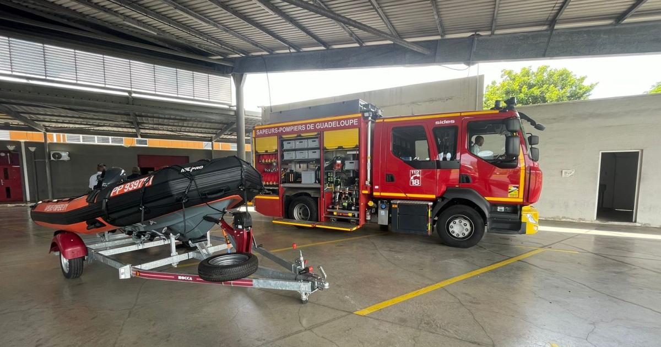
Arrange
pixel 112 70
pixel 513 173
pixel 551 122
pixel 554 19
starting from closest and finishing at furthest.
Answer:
pixel 513 173
pixel 554 19
pixel 551 122
pixel 112 70

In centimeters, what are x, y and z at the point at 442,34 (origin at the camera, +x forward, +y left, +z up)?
(787, -325, 402)

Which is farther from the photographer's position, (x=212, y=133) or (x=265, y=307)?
(x=212, y=133)

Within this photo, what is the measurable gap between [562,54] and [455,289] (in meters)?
7.52

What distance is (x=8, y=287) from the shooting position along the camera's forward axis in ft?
12.1

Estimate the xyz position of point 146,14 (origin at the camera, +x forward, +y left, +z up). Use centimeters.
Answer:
(743, 503, 437)

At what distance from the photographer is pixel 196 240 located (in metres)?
4.09

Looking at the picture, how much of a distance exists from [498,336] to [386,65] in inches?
317

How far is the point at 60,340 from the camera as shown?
252 cm

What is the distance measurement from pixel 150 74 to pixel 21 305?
33.6ft

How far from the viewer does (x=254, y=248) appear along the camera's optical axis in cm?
379

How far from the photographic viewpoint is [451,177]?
536cm

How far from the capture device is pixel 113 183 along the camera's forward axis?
4.06 meters

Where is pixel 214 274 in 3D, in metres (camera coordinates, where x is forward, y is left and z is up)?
(2.62, 1.12, -0.97)

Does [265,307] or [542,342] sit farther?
[265,307]

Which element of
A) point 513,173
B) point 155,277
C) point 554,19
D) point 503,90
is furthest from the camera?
point 503,90

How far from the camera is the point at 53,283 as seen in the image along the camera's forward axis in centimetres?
382

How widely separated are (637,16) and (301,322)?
9.97 metres

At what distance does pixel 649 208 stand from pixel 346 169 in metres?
8.79

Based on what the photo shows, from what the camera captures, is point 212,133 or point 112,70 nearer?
point 112,70

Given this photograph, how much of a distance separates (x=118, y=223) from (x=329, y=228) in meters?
4.61

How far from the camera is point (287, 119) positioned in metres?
7.16

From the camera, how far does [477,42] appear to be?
7.90m
